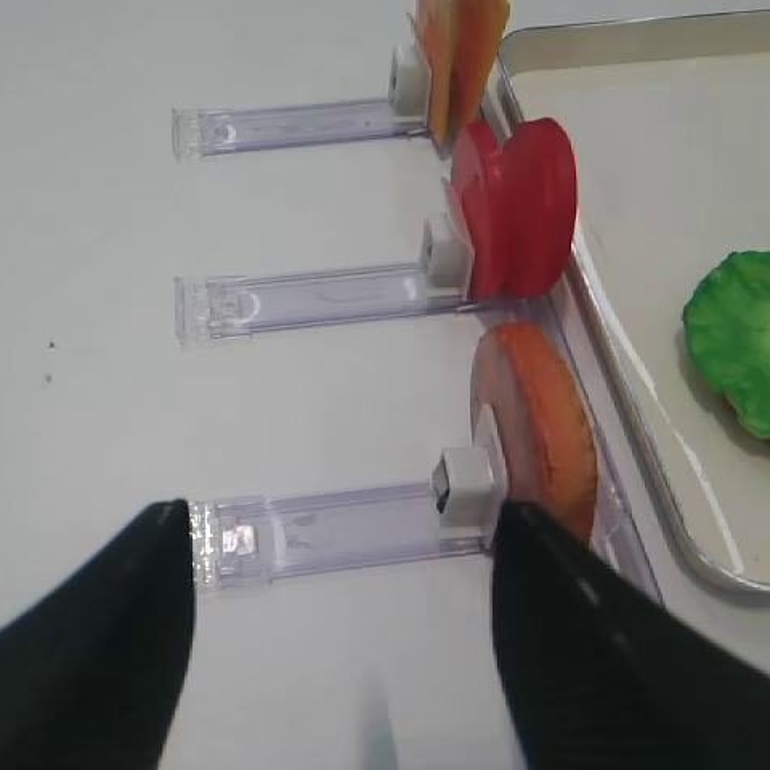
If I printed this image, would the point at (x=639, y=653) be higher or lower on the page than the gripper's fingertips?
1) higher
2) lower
2)
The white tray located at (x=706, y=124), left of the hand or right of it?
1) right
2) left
1)
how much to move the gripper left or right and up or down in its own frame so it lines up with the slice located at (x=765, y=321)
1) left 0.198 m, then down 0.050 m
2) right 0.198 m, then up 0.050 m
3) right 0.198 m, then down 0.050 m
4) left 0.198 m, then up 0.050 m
3)
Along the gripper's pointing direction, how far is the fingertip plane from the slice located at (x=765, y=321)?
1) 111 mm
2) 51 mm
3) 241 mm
3)
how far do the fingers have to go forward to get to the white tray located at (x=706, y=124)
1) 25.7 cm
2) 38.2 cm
2)
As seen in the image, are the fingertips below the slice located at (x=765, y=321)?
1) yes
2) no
1)
